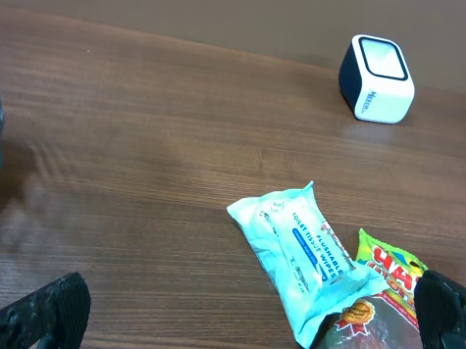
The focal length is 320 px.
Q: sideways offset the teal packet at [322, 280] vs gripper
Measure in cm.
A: Around 4.8 cm to the right.
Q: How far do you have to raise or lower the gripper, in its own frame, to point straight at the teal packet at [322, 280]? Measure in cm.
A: It's 8.9 cm down.
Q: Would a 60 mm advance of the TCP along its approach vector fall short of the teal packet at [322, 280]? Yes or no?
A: Yes.
